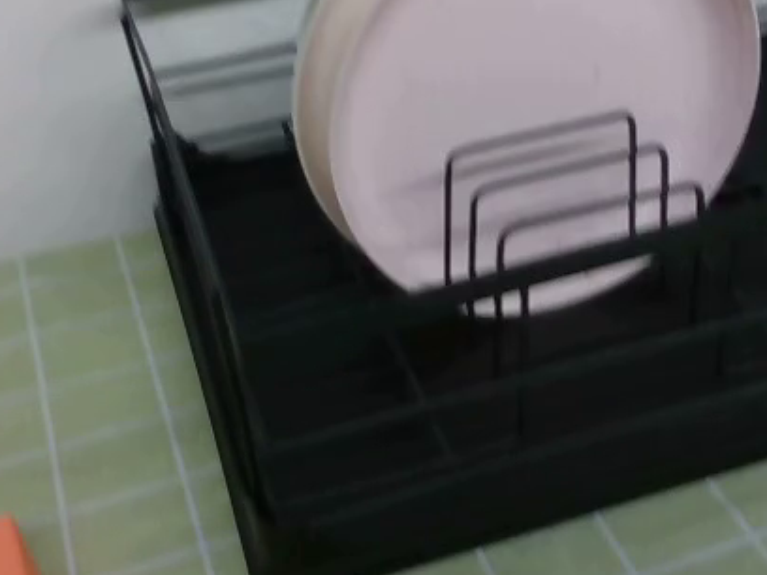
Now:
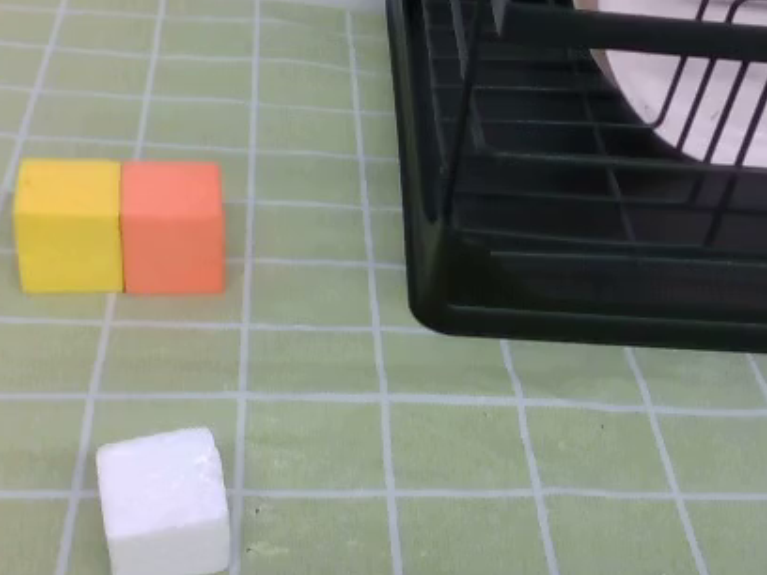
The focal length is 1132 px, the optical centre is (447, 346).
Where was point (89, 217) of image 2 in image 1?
out of view
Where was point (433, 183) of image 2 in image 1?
[236, 448]
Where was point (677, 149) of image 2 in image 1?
[470, 313]
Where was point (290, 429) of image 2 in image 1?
out of view
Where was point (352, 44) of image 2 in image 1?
[128, 278]
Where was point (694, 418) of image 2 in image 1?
out of view
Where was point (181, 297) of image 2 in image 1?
out of view
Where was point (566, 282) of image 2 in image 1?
[395, 519]
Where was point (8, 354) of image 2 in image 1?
out of view
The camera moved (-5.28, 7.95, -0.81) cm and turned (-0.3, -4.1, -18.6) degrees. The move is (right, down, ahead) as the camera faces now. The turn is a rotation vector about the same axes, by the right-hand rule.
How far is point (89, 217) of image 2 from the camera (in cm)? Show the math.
Match in image 1: out of view, so can't triangulate
Estimated depth: about 40.4 cm
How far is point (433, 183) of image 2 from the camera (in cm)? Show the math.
Match in image 1: (236, 448)
Lens distortion: small
With the camera's turn undone = (236, 448) rotated by (0.3, 4.1, 18.6) degrees = (297, 382)
Shift in y = 382 - 183 = 199 px
Pixels from centre = 382 - 346 = 36 px
Depth = (focal length * move down - pixels from centre * move ahead) / shift = (1132 * 7.95 - 36 * (-0.81)) / 199 = (8999.4 - (-29.16)) / 199 = 9028.56 / 199 = 45.4 cm
